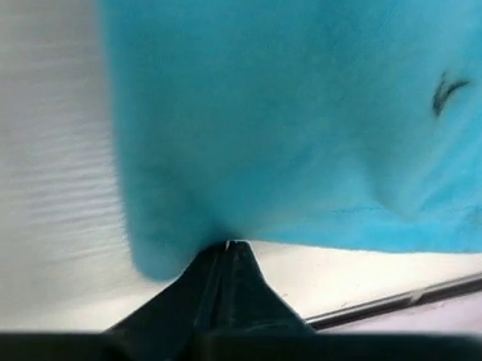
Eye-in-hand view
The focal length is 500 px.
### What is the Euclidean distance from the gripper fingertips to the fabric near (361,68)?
70 millimetres

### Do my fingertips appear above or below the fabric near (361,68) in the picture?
below

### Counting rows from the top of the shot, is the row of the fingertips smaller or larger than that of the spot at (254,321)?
smaller

